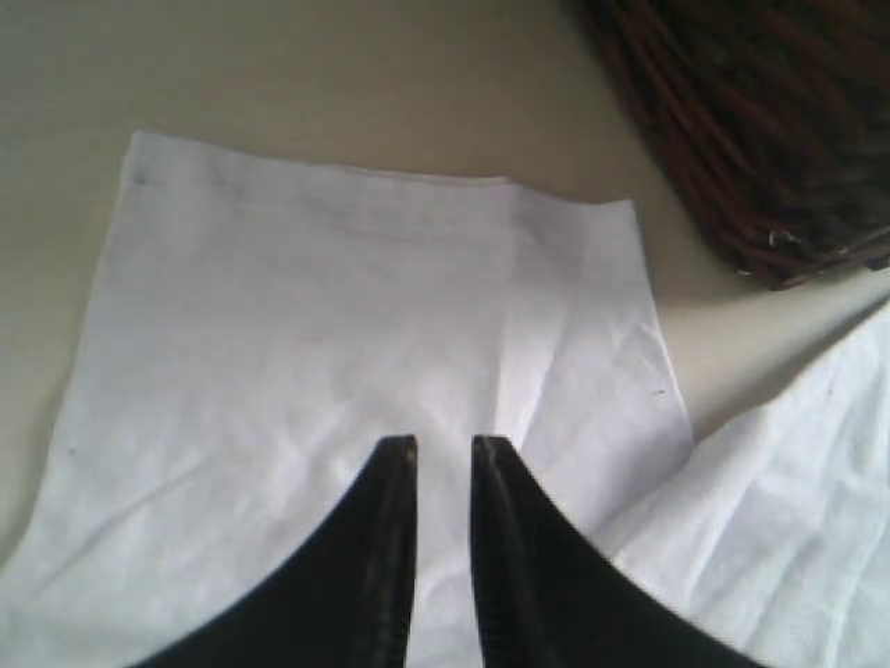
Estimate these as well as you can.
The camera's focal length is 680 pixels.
Prompt: The sleeve at (363, 308), relative to the gripper: left side or right side?
Response: left

Prompt: The sleeve at (363, 308) — how far ahead of the fingertips along the approach axis?
Response: about 10.1 cm

